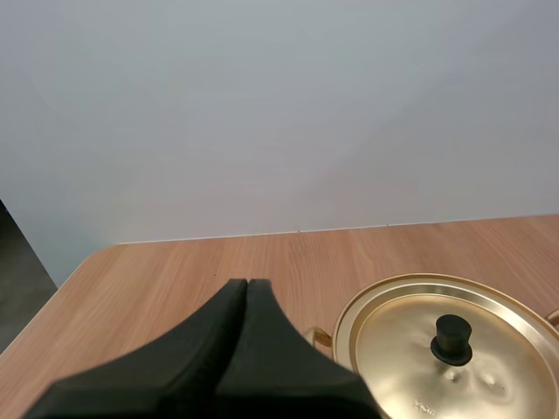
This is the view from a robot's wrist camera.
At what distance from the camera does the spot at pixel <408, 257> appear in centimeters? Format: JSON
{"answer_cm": 46.1}

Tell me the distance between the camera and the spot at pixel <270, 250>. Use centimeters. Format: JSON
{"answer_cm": 50.6}

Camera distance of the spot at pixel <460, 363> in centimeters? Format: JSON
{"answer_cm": 23.2}

